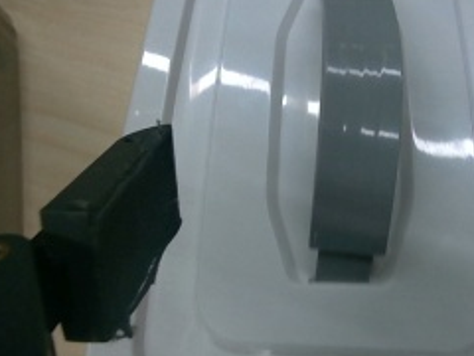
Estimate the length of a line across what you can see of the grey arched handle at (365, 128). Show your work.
Physical size ≈ 2.5 cm
Opposite edges: (317, 127), (402, 129)
Apparent size = √((402 − 317)² + (129 − 127)²) = 85 px
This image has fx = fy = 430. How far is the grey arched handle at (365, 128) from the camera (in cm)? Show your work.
Distance = focal length × physical size ÷ apparent size = 430 × 2.5 ÷ 85 = 12.6 cm
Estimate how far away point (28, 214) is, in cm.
17.5
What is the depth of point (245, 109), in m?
0.18
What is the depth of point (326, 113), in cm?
13.0
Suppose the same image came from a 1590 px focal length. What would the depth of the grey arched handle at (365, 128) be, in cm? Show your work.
Distance = focal length × physical size ÷ apparent size = 1590 × 2.5 ÷ 85 = 46.8 cm
